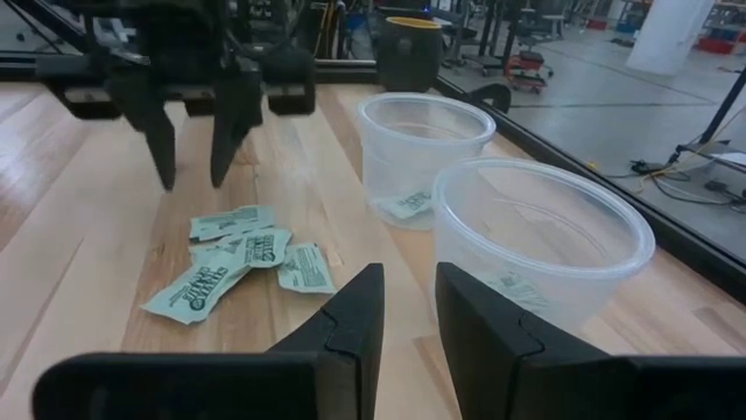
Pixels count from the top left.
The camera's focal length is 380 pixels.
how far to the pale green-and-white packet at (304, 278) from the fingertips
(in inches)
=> ~6.3 in
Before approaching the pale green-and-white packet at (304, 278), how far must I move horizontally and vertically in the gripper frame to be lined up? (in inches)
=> left 2.3 in and down 3.0 in
